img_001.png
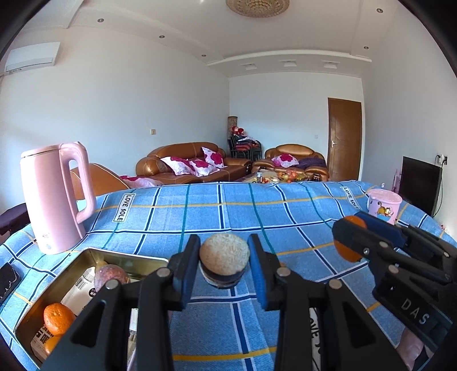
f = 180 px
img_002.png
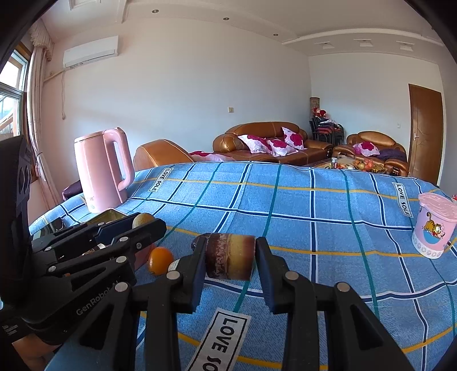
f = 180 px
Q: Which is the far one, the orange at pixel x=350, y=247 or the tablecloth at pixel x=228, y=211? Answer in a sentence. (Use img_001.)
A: Of the orange at pixel x=350, y=247 and the tablecloth at pixel x=228, y=211, the one farther from the camera is the tablecloth.
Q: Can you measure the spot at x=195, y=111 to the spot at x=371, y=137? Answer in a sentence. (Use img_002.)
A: The spot at x=195, y=111 and the spot at x=371, y=137 sit about 3294 millimeters from each other.
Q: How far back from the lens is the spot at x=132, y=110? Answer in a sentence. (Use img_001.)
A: The estimated depth of the spot at x=132, y=110 from the camera is 2115 millimeters.
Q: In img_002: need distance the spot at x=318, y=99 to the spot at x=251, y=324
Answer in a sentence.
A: Measured in 3D, the distance from the spot at x=318, y=99 to the spot at x=251, y=324 is 4755 millimeters.
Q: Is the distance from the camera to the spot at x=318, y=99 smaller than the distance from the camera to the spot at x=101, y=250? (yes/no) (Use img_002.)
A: no
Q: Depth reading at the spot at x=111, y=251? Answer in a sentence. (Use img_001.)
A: From the look of it, the spot at x=111, y=251 is 197 millimeters from the camera.
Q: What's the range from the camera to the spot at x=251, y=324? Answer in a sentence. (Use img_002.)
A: The z-distance from the camera to the spot at x=251, y=324 is 137 millimeters.
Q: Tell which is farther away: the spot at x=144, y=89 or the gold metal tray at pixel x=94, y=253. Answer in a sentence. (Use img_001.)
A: Seen from the camera, of the spot at x=144, y=89 and the gold metal tray at pixel x=94, y=253 the further one is the spot at x=144, y=89.
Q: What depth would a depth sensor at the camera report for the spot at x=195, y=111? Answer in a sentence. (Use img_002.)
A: Looking through the camera, the spot at x=195, y=111 is about 2330 millimeters away.
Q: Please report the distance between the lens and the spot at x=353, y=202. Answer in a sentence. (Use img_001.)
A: From where the picture was taken, the spot at x=353, y=202 is about 409 millimeters away.
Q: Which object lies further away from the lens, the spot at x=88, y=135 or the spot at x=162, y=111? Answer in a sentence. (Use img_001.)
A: Between the spot at x=88, y=135 and the spot at x=162, y=111, the object deeper in the scene is the spot at x=162, y=111.
